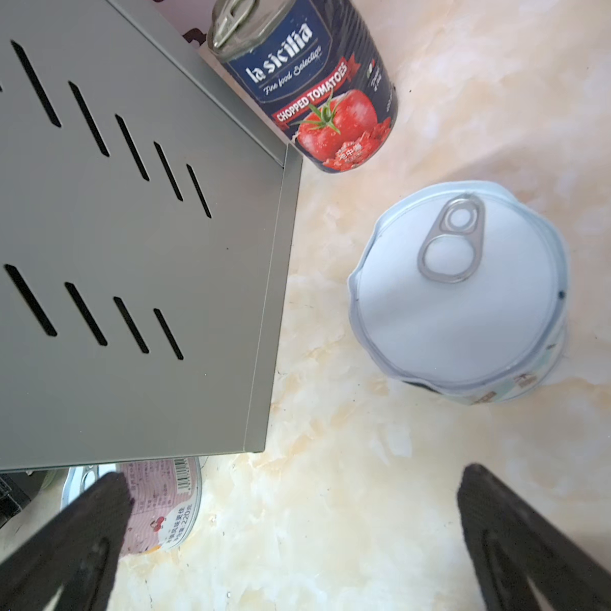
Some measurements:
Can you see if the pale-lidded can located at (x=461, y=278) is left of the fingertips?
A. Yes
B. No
B
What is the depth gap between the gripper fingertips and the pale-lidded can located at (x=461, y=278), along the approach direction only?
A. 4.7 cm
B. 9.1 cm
A
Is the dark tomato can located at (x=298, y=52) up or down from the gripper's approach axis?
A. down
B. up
B
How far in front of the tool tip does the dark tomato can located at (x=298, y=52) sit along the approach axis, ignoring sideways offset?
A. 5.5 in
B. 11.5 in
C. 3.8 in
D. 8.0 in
A
